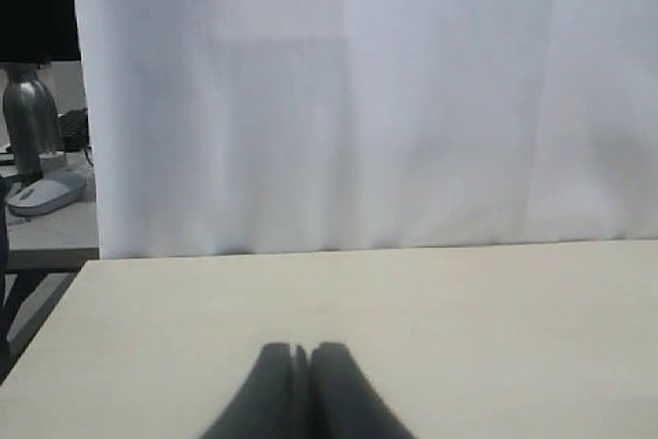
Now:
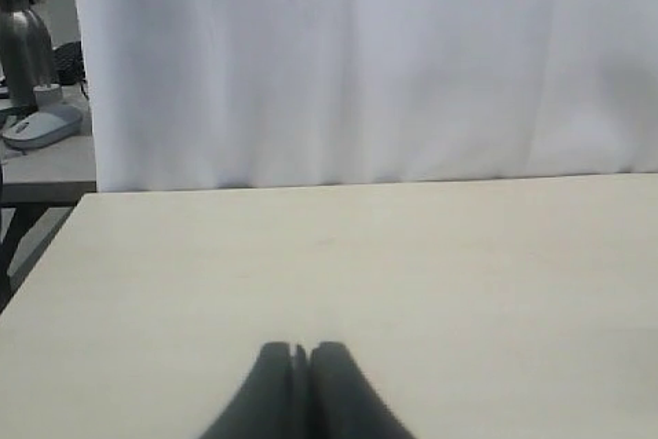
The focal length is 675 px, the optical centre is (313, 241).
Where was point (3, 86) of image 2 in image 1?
[9, 152]
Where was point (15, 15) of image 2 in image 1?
[23, 86]
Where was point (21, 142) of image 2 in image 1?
[25, 209]
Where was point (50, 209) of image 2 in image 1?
[51, 275]
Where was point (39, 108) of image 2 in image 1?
[43, 174]
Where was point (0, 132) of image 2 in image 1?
[6, 200]
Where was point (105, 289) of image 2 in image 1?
[105, 358]
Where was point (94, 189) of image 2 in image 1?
[96, 255]
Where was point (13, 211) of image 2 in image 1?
[14, 277]
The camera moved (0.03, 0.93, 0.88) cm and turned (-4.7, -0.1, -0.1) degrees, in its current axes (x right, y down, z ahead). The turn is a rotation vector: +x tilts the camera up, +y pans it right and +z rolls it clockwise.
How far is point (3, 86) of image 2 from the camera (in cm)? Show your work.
In image 1: (9, 152)
Lens distortion: small
Corrected for the turn = (9, 152) rotated by (4.7, 0.1, 0.1) degrees = (6, 94)
Shift in y = 94 − 86 = 8 px, too small to triangulate
Estimated depth ≈ 102.2 cm
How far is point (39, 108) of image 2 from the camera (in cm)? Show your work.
In image 1: (43, 174)
Lens distortion: small
Corrected for the turn = (43, 174) rotated by (4.7, 0.1, 0.1) degrees = (41, 117)
Shift in y = 117 − 108 = 9 px, too small to triangulate
Estimated depth ≈ 92.0 cm
